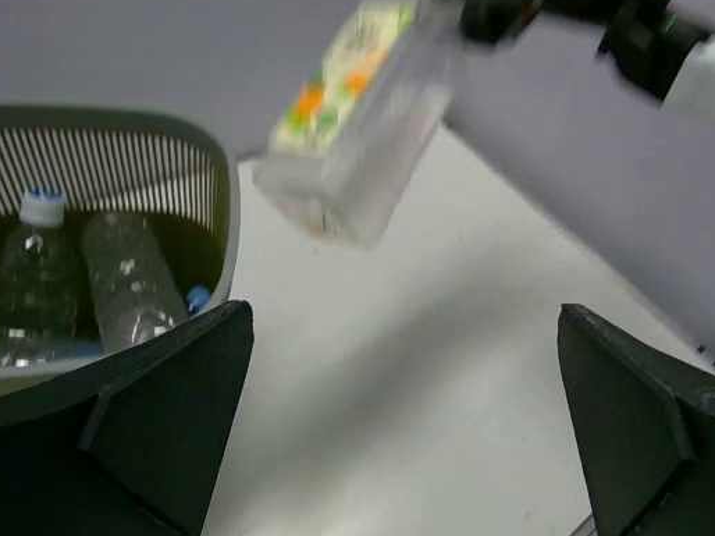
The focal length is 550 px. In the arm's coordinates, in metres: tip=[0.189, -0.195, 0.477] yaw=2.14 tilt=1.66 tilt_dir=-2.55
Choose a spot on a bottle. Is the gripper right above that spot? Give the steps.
Bottle: at (137, 300)
Going straight down, the gripper lands: below the picture
Gap right in the picture ≈ -0.155 m
Gap up in the picture ≈ 0.167 m
Picture right, in the arm's axes = (cos(yaw), sin(yaw)) = (cos(2.14), sin(2.14)) = (-0.539, 0.842)
Picture up, in the arm's axes = (-sin(yaw), cos(yaw)) = (-0.842, -0.539)
Move = gap right × picture right + gap up × picture up = -0.155 × (-0.539, 0.842) + 0.167 × (-0.842, -0.539) = (-0.057, -0.221) m
New position = tip + move = (0.189, -0.195) + (-0.057, -0.221) = (0.132, -0.416) m
Length of the move = √((-0.057)² + (-0.221)²) = 0.228 m
Lined up (within 0.02 m)? 0.228 ≥ 0.02, so no
